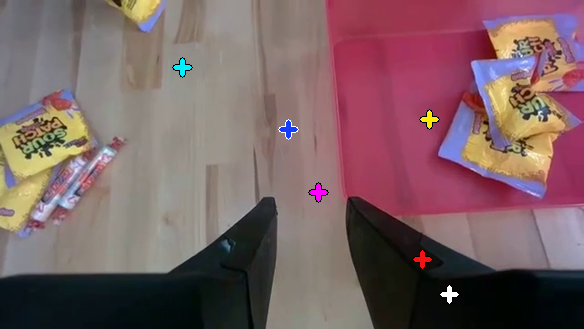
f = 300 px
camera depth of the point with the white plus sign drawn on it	5.3 cm
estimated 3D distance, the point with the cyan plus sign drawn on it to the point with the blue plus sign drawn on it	12.5 cm
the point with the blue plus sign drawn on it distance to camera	27.1 cm
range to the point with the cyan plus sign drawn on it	29.1 cm
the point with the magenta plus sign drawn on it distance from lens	25.6 cm
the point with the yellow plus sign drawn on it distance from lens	26.5 cm
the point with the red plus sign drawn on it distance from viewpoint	6.5 cm
